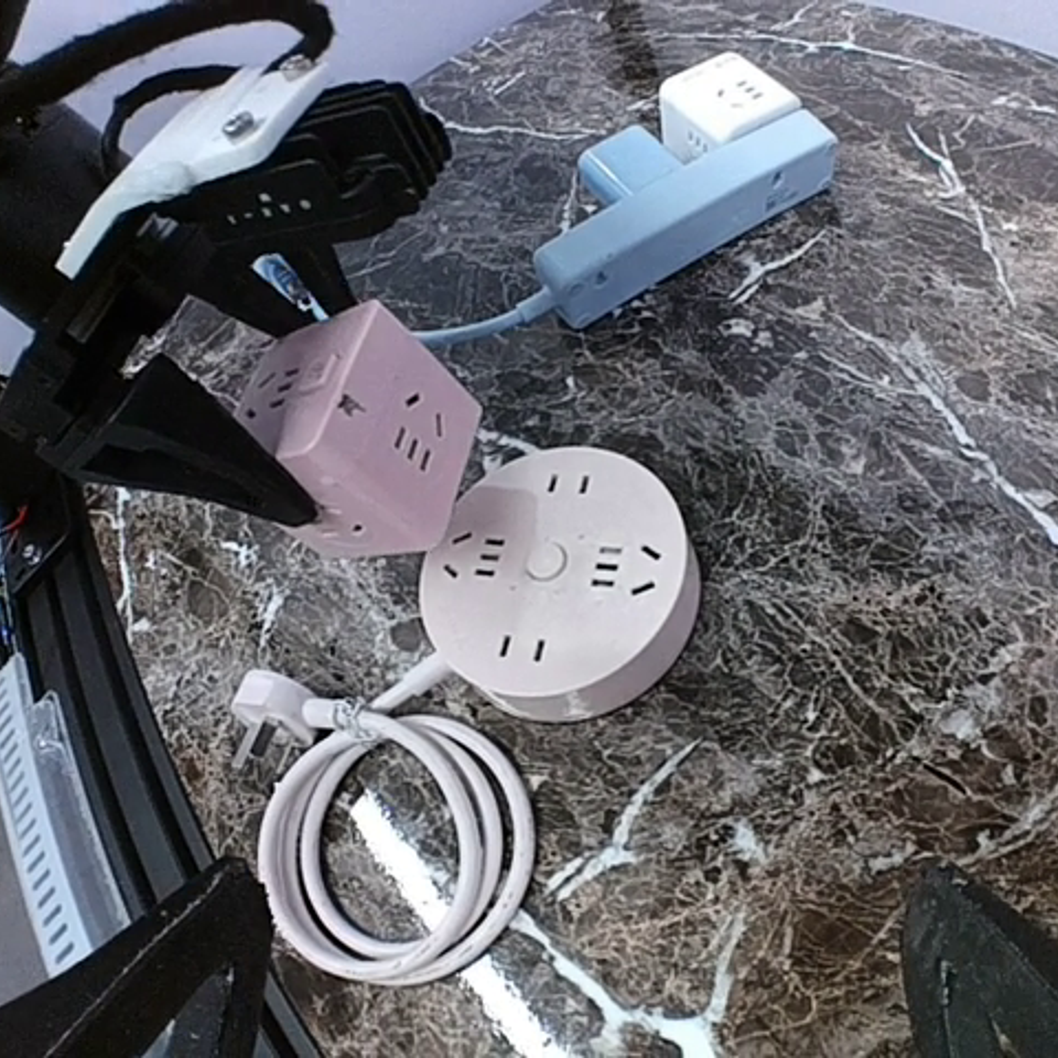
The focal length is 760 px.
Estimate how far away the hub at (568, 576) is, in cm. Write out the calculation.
Physical size ≈ 9.9 cm
Endpoints: (483, 693), (648, 469)
Size in the image = √((648 - 483)² + (693 - 469)²) = 278 px
Depth = focal length × physical size / size in the image = 760 × 9.9 / 278 = 27.1 cm
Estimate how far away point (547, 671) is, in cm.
24.5
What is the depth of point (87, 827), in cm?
29.0
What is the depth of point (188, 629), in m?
0.340
